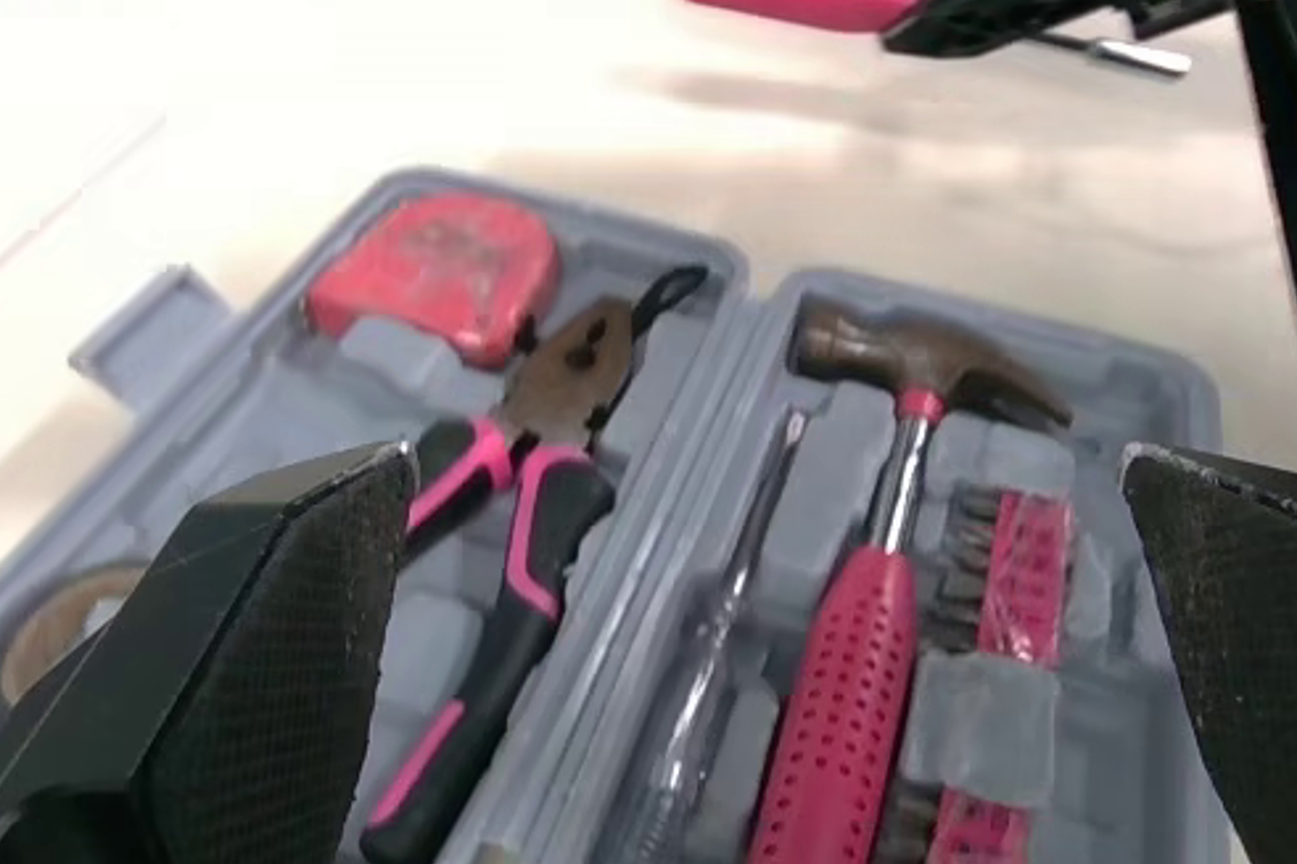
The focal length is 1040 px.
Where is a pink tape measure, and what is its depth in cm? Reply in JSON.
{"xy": [431, 270], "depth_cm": 28.5}
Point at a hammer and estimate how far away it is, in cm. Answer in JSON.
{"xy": [873, 640], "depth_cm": 21.4}
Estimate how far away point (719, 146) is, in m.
0.376
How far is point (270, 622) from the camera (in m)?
0.068
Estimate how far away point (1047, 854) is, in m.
0.194
